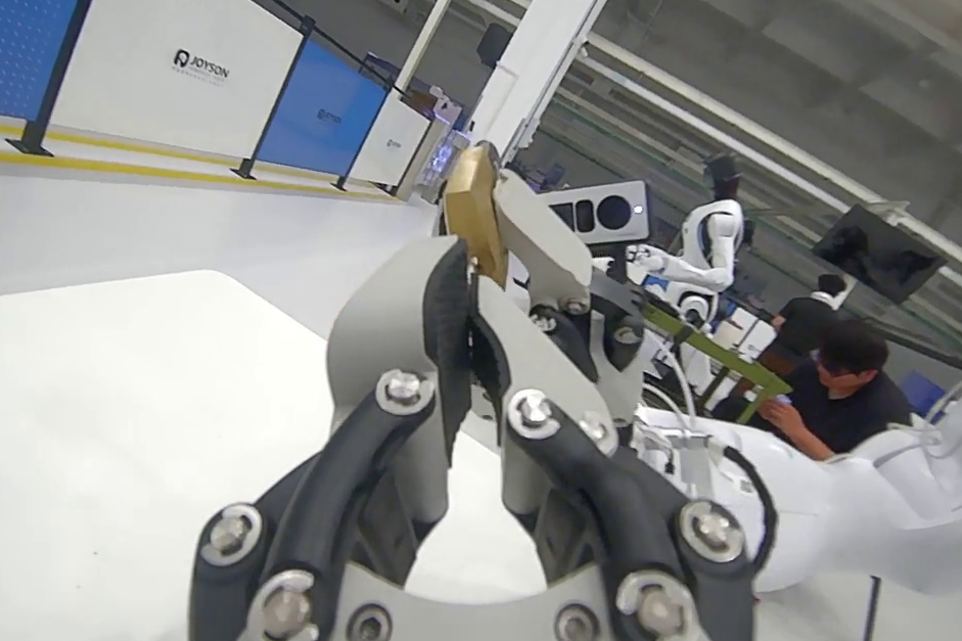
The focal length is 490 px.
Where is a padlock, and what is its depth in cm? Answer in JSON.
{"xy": [472, 222], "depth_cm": 13.9}
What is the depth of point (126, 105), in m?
2.34
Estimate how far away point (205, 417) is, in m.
0.43
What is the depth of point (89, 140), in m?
2.26
